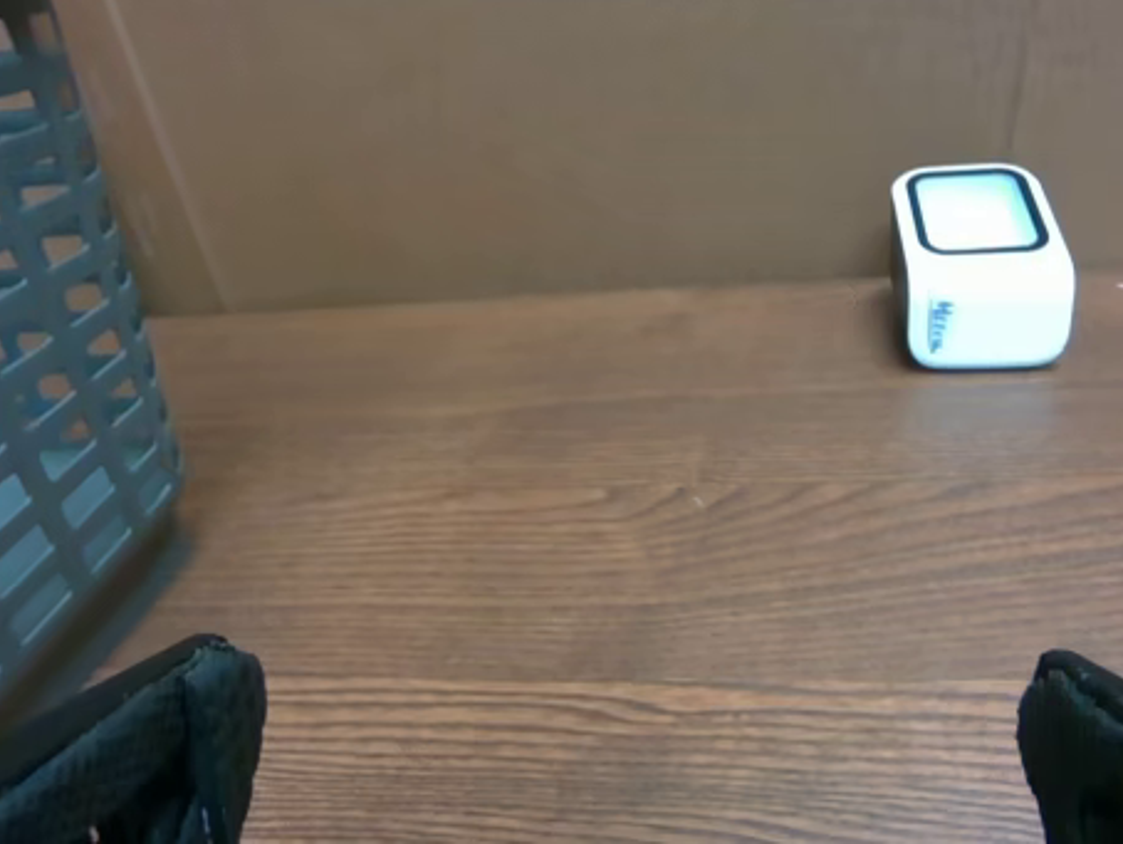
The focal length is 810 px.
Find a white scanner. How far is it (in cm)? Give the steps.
Location: (980, 266)
Edge pixels: (894, 267), (1072, 267)
Size in the image = 1072 − 894 = 178 px
Real size ≈ 9.4 cm
Depth = focal length × real size ÷ size in the image = 810 × 9.4 ÷ 178 = 42.8 cm
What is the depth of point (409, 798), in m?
0.271
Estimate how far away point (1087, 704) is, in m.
0.083
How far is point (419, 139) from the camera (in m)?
0.602
